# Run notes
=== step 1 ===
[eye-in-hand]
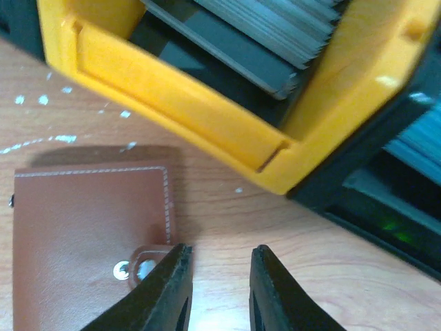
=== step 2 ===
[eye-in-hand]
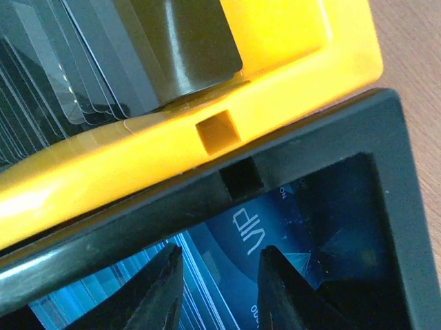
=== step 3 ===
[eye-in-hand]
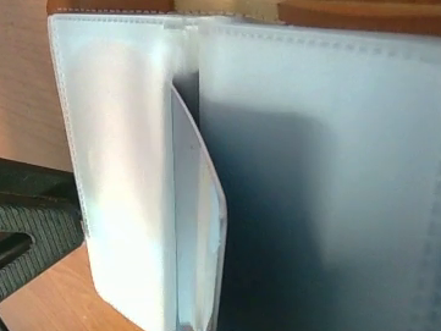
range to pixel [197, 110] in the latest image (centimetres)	10
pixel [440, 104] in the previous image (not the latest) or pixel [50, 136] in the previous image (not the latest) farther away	pixel [440, 104] in the previous image (not the latest)
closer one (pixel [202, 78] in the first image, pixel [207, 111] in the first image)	pixel [207, 111] in the first image
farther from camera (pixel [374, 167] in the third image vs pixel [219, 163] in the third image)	pixel [219, 163] in the third image
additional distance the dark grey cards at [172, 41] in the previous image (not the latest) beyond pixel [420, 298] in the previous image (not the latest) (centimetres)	3
